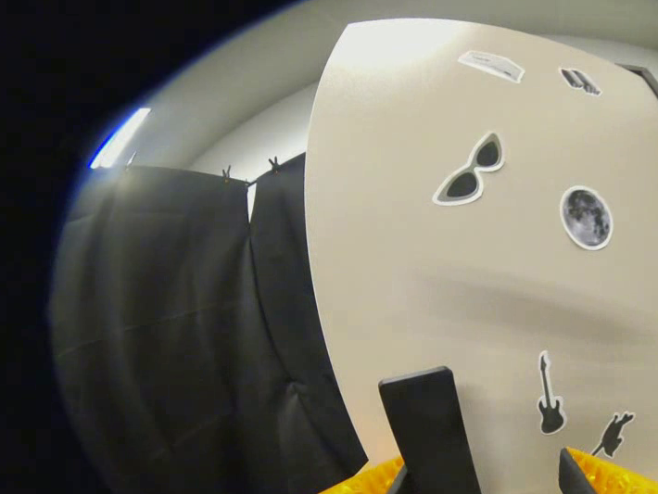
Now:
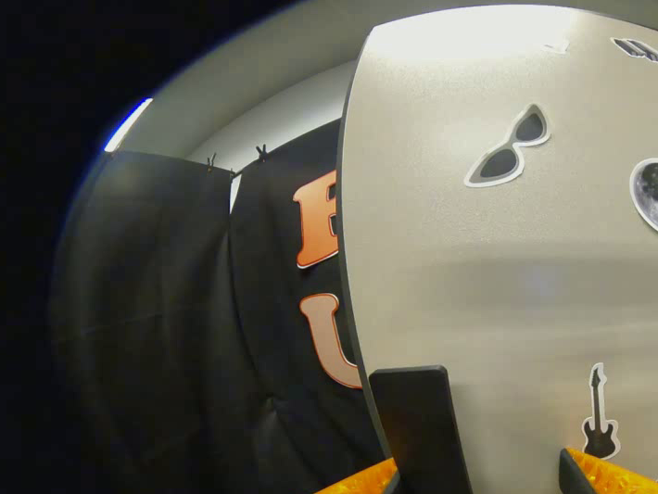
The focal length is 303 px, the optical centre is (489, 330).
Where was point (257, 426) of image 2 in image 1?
[278, 412]
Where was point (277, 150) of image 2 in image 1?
[288, 162]
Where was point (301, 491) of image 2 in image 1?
[314, 476]
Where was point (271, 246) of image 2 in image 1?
[288, 248]
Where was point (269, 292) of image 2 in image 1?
[288, 289]
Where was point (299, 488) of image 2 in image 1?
[317, 466]
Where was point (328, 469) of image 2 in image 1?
[343, 447]
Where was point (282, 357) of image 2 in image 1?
[302, 347]
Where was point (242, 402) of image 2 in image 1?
[265, 390]
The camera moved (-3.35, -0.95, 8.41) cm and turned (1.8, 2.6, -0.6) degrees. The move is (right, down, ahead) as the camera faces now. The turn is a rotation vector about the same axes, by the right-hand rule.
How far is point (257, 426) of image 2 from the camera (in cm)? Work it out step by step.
In image 1: (278, 412)
Lens distortion: too large to triangulate
Depth by eye ≈ 74.1 cm
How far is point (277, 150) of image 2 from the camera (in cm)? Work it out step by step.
In image 1: (288, 162)
Lens distortion: too large to triangulate
Depth by eye ≈ 72.7 cm
